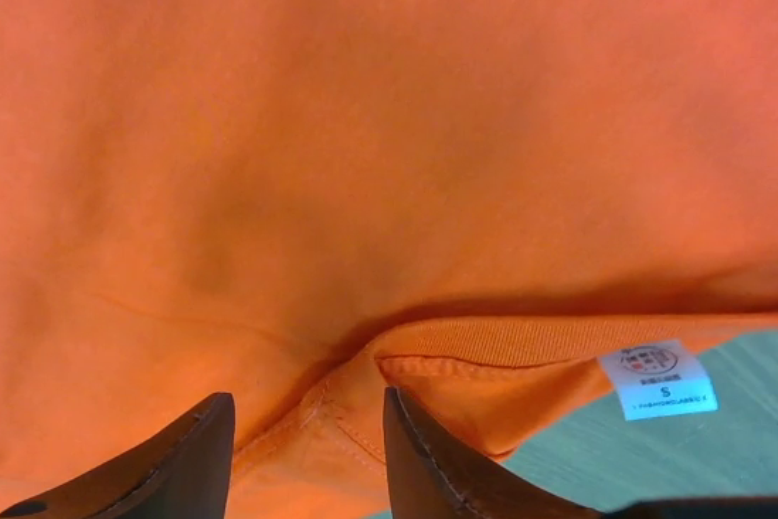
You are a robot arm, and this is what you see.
| fingertip-to-collar @ (x=537, y=348) distance | 7.2 centimeters |
| finger-to-white size label @ (x=658, y=376) gap | 11.0 centimeters |
